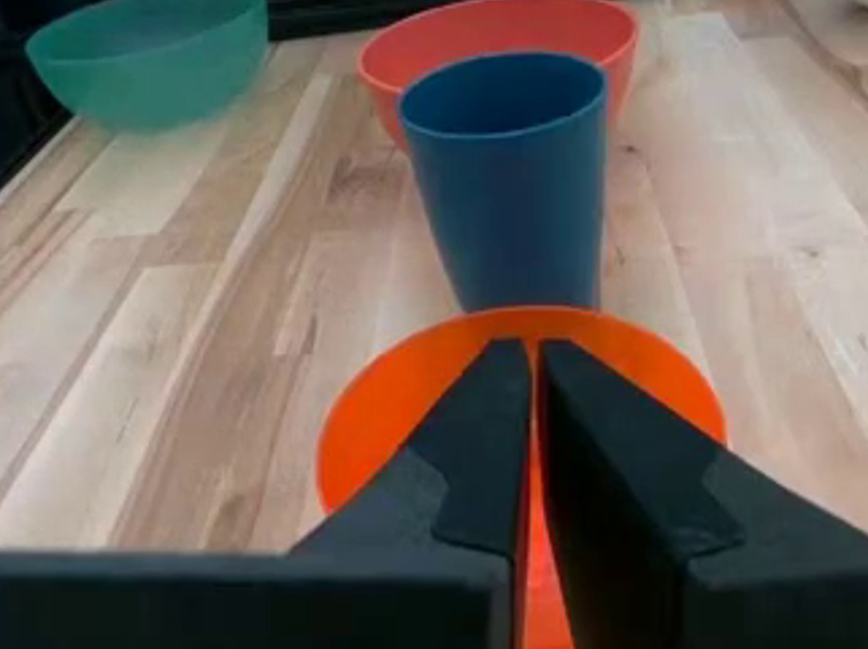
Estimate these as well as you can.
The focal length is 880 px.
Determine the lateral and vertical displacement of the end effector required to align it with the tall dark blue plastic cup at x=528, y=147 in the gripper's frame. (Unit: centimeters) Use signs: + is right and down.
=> (1.8, 2.5)
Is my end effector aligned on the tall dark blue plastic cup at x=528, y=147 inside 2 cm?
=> no
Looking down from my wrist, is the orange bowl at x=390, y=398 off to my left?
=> yes
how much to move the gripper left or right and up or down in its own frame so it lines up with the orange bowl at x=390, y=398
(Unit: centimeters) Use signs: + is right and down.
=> (-2.9, 10.1)
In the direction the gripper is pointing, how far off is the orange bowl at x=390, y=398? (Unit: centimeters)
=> 15.6
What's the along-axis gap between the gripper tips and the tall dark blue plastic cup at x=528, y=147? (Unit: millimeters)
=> 191
